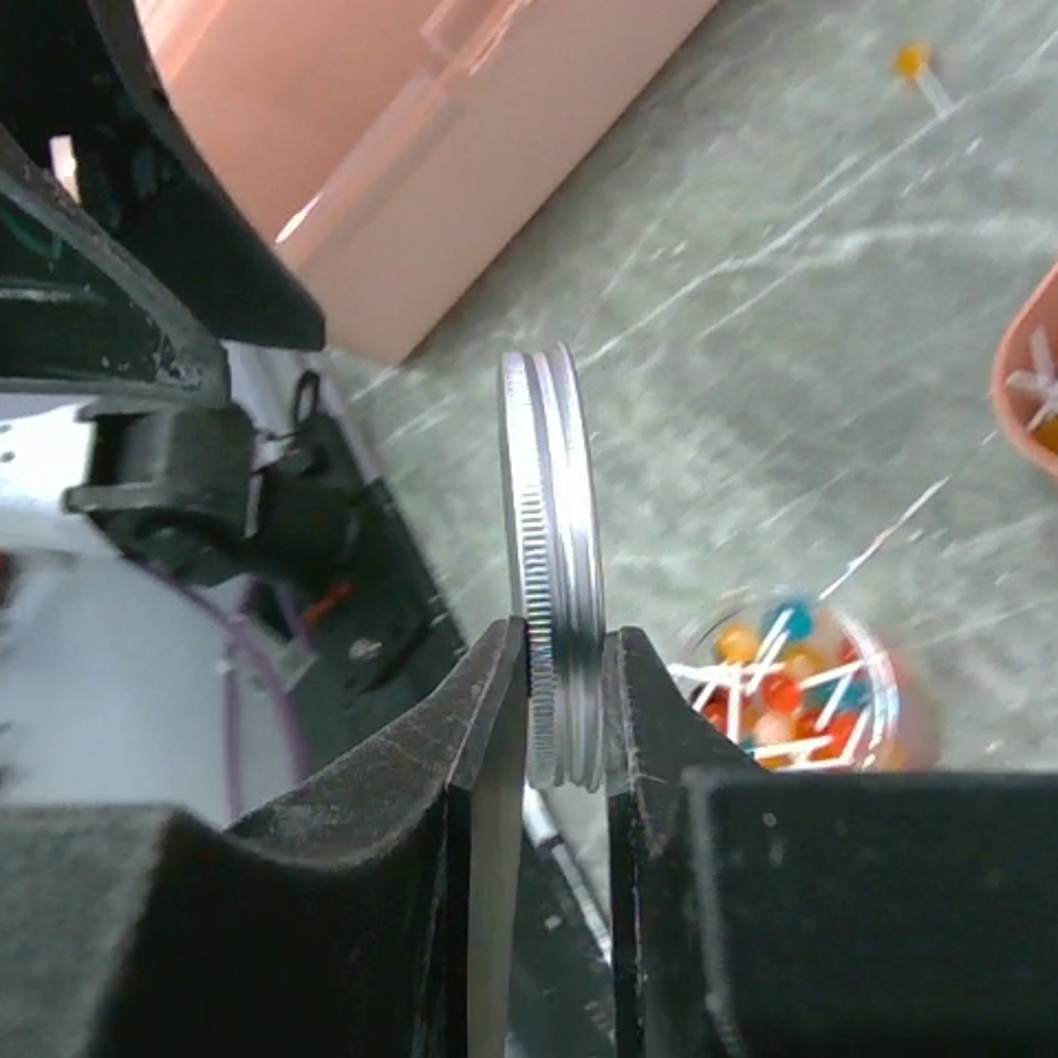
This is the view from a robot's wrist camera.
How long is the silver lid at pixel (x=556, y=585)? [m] 0.070 m
